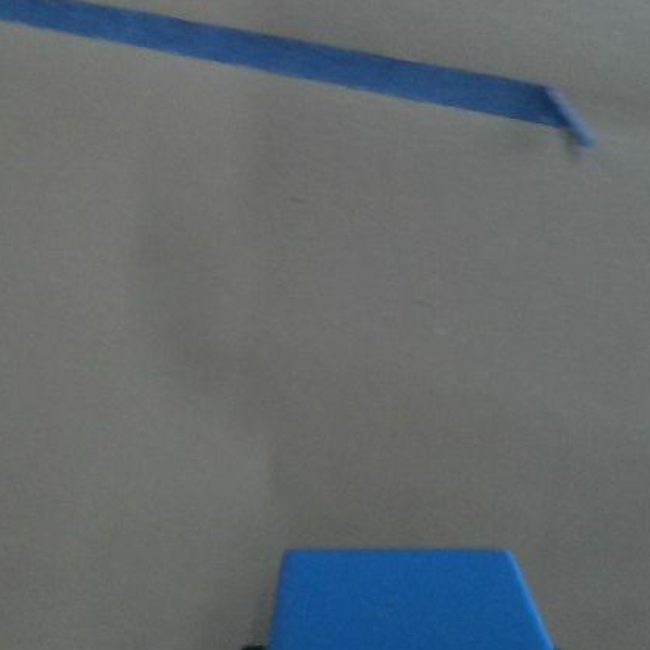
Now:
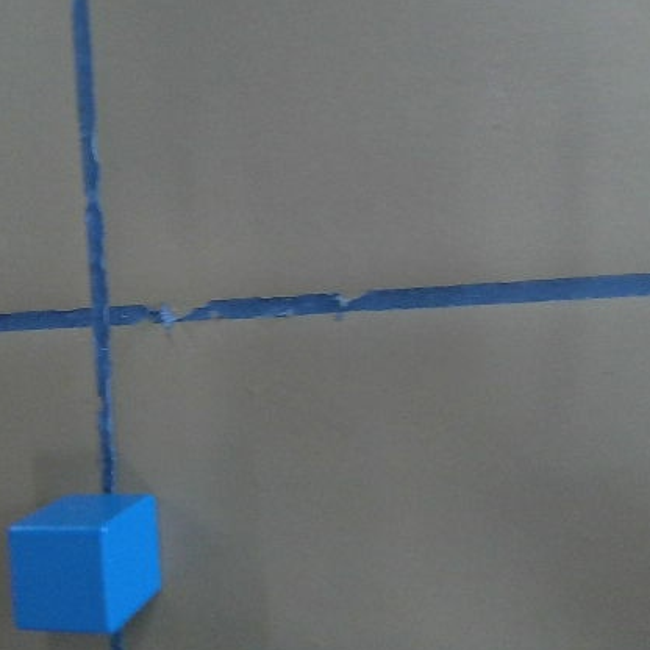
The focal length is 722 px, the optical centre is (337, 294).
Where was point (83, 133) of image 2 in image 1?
out of view
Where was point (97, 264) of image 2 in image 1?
out of view
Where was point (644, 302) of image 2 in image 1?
[374, 102]
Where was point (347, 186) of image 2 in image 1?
out of view
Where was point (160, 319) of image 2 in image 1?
out of view
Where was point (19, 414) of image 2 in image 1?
out of view
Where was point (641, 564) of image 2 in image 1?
[264, 490]
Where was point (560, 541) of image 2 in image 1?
[163, 428]
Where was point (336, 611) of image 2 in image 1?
out of view
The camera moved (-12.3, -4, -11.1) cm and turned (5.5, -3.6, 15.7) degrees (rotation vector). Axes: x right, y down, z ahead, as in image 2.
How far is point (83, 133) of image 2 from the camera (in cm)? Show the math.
Match in image 1: out of view, so can't triangulate
Depth by eye ≈ 36.6 cm
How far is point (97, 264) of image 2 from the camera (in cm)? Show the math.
Match in image 1: out of view, so can't triangulate
Depth by eye ≈ 36.7 cm
